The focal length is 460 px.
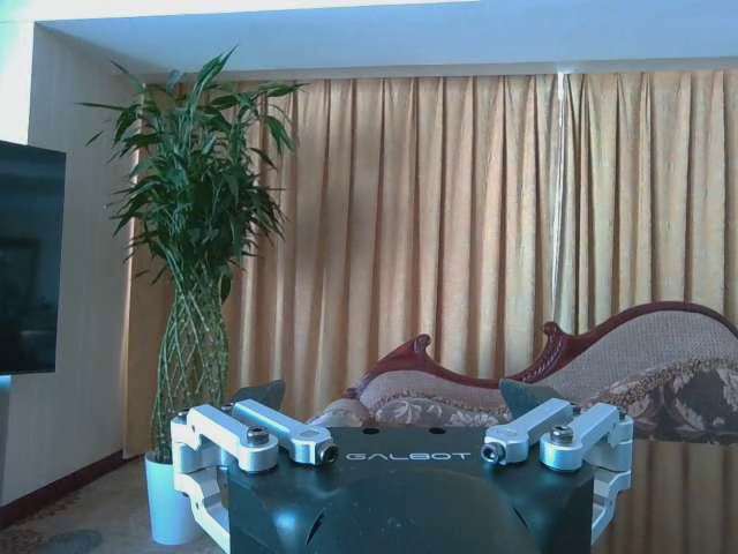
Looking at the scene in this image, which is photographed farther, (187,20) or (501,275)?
(501,275)

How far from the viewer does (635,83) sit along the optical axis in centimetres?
251.7

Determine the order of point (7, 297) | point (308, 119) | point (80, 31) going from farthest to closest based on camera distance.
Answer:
point (308, 119) → point (80, 31) → point (7, 297)

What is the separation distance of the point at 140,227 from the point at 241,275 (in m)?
0.640

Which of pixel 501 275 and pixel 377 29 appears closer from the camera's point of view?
pixel 377 29

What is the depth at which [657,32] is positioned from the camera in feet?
6.677

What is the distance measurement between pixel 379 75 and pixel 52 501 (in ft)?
9.223

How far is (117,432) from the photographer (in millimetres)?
2691

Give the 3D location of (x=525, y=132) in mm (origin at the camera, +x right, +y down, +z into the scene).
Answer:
(865, -852, 2543)

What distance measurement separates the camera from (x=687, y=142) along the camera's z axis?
246.9 centimetres

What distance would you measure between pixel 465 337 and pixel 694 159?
5.198ft

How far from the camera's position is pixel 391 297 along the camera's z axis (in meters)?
2.605

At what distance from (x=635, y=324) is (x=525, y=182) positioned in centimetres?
98.6

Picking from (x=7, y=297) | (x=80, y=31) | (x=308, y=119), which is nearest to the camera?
(x=7, y=297)

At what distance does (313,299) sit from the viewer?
2.664 m

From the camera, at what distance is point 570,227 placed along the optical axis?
8.174ft

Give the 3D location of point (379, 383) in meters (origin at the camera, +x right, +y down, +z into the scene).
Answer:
(0.038, 0.437, 1.988)

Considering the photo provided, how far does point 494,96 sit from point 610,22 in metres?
0.715

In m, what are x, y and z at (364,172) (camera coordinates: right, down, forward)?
(-0.037, -0.648, 2.649)

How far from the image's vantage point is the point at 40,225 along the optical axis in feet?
6.146

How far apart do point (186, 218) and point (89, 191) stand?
2.999 ft

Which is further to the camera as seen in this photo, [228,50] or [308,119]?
[308,119]

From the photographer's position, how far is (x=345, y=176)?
2660 millimetres
